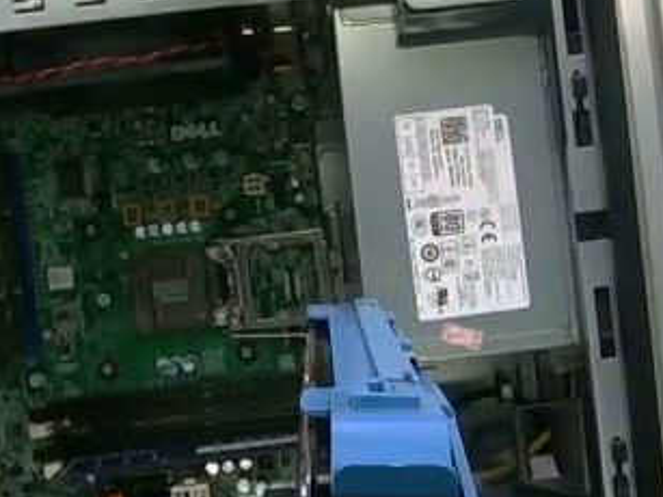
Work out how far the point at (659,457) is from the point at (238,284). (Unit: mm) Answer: I get 226 mm.
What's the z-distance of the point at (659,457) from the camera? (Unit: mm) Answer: I'd say 318 mm.
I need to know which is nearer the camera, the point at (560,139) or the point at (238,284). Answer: The point at (560,139) is closer to the camera.
